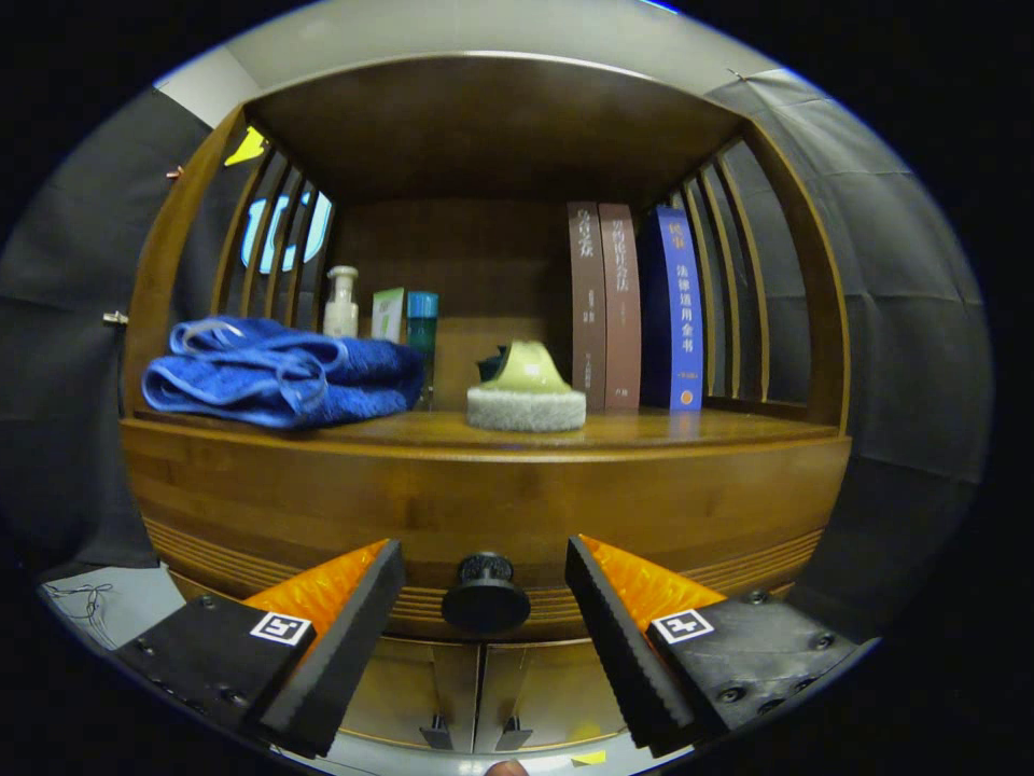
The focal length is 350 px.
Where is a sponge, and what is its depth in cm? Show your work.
Position in the image: (525, 400)
Edge pixels: (473, 386), (569, 386)
Size in the image = 569 - 473 = 96 px
Actual size ≈ 5.7 cm
Depth = focal length * actual size / size in the image = 350 * 5.7 / 96 = 20.8 cm
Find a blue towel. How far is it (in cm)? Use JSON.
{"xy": [261, 373], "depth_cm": 16.8}
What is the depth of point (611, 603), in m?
0.088
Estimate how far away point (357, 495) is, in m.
0.152
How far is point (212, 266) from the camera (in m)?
0.748
